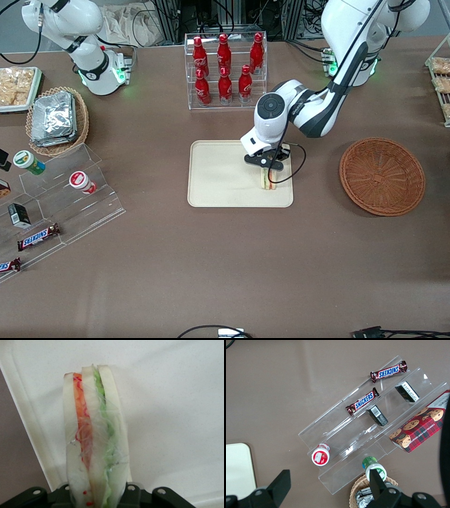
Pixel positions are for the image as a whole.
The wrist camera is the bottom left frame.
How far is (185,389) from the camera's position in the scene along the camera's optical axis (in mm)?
183

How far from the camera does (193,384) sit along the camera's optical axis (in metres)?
0.18

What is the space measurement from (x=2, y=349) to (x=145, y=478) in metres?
0.22

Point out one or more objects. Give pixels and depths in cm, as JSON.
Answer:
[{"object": "sandwich", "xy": [95, 442], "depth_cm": 12.4}, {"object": "cream-beige tray", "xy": [188, 397], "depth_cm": 18.4}]

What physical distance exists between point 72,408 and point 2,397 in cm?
12.0

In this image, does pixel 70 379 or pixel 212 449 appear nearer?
pixel 70 379

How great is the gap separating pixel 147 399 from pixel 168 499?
0.365 feet

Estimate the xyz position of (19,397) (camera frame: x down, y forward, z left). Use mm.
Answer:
(-30, 199, 105)

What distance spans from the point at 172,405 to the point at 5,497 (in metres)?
0.25

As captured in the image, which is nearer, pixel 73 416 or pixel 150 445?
pixel 73 416

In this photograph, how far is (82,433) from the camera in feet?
0.42

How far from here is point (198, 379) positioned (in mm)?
179

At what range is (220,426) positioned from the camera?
0.19 metres

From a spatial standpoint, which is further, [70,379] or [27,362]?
[27,362]

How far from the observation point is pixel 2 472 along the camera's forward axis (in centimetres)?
23.4

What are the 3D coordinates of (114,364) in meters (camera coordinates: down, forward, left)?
(-0.063, 0.184, -0.003)

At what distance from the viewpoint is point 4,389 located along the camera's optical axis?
8.09 inches

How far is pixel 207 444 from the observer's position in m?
0.20
